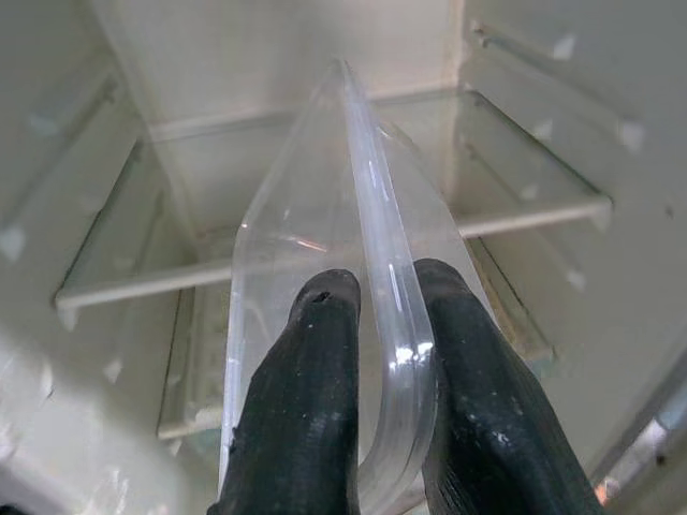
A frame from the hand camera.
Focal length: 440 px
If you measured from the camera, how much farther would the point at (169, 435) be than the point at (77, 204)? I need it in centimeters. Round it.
6
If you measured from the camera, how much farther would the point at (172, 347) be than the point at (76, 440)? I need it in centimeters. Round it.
16
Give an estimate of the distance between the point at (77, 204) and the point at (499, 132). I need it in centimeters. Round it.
38
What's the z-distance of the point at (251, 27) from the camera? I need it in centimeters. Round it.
42
